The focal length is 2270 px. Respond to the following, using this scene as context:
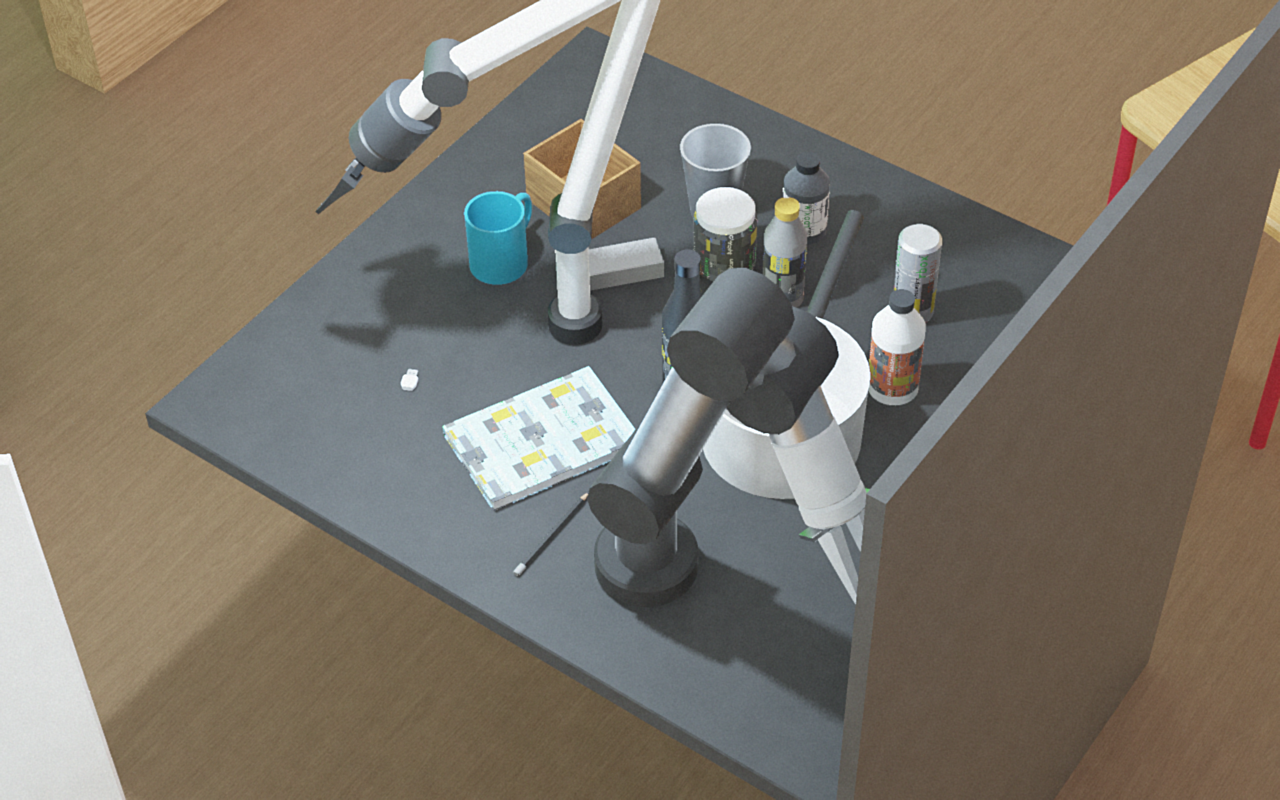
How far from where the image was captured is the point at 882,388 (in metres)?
2.78

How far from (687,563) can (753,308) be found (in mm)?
455

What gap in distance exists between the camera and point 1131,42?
4440mm

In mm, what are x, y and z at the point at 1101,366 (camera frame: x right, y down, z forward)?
(488, -35, 2402)

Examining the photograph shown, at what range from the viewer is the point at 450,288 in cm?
293.7

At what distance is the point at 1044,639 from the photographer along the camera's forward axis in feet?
9.06

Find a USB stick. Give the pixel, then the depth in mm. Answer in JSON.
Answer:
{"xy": [410, 380], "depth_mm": 2816}

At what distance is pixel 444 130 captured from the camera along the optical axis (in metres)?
4.29

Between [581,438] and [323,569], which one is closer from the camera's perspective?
[581,438]

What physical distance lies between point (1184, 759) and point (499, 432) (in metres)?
1.24

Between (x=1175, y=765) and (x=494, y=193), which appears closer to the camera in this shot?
(x=494, y=193)

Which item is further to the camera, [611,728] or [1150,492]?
[611,728]

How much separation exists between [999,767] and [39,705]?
1205 mm

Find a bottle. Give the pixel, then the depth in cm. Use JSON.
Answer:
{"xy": [896, 350], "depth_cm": 272.0}

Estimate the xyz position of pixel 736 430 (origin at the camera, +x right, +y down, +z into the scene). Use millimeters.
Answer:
(112, 35, 2629)

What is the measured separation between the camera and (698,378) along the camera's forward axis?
2.26 meters

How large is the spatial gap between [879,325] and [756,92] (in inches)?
67.24

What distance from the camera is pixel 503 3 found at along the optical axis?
4544mm

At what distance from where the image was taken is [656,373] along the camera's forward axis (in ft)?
9.29
